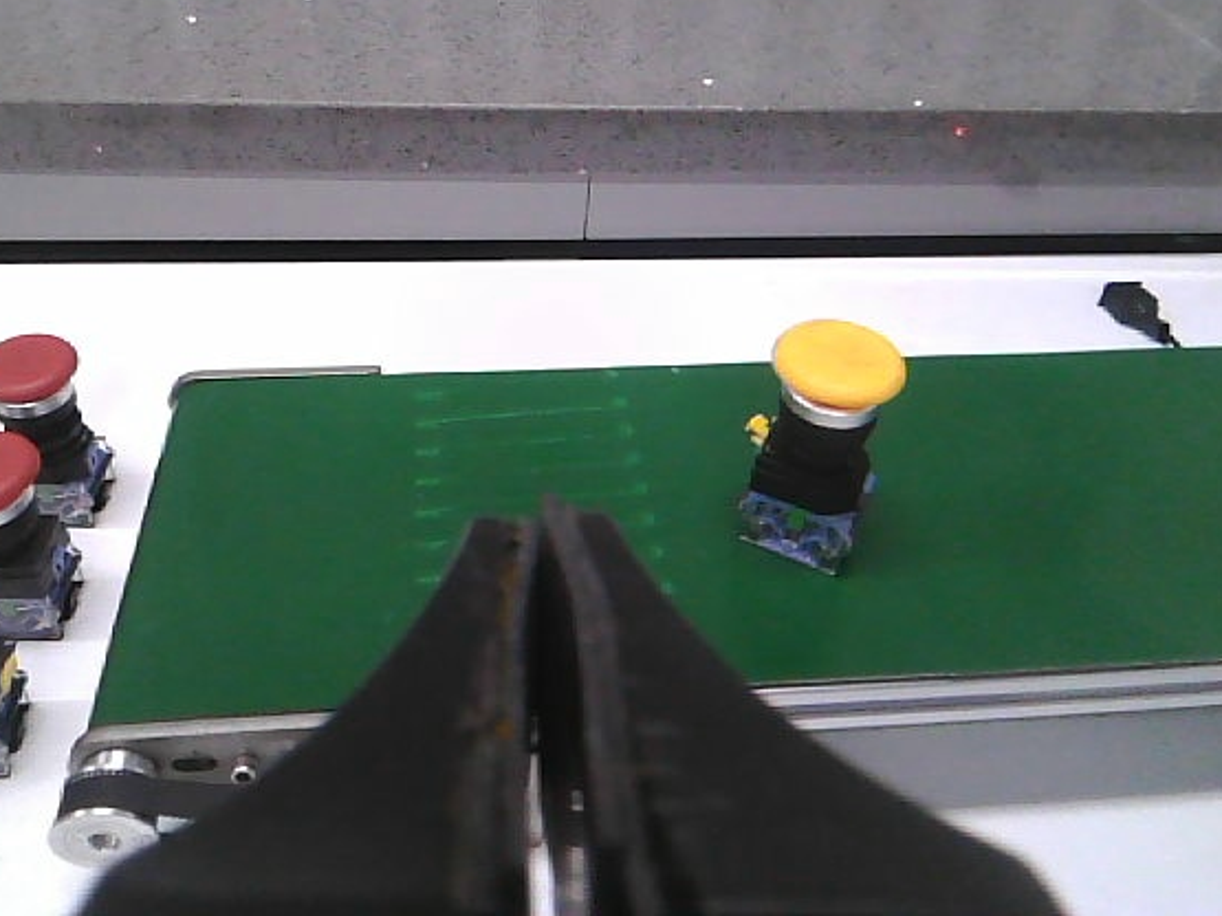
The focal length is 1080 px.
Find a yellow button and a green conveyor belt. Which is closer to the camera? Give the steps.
Yellow button: pixel (835, 364), depth ~ 32.2 cm
Green conveyor belt: pixel (1051, 518), depth ~ 37.0 cm
Comparison: 32.2 < 37.0
Closer: yellow button
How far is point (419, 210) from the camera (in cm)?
60.2
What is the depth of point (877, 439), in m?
0.40
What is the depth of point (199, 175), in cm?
57.8
